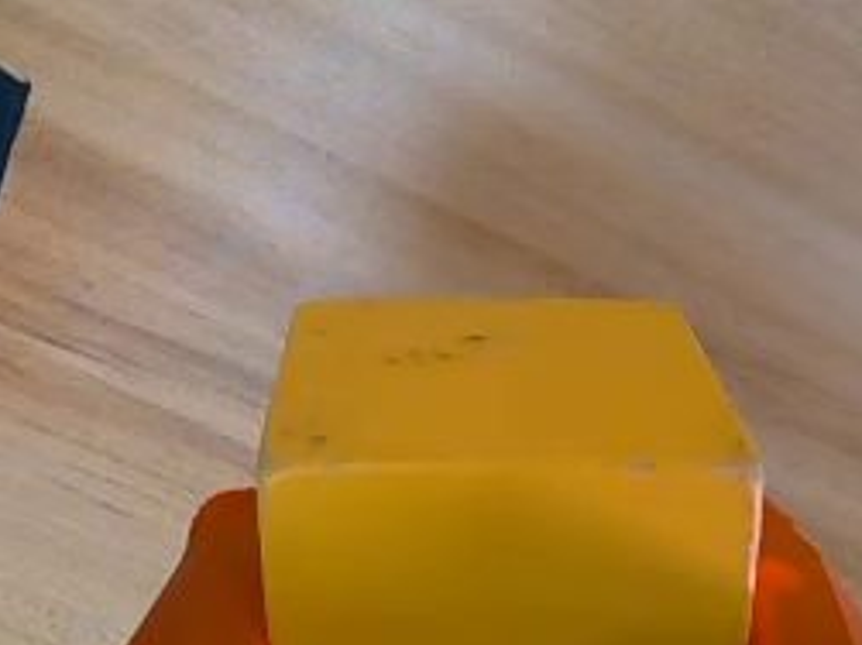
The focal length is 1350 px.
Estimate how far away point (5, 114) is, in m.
0.185
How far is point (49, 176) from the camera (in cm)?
18.8
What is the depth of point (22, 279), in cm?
19.5
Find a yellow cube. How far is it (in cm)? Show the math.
Position in the image: (509, 485)
Edge pixels: (266, 576), (750, 576)
Apparent size = 750 - 266 = 484 px
Physical size ≈ 4.2 cm
Distance from the camera = focal length × physical size / apparent size = 1350 × 4.2 / 484 = 11.7 cm
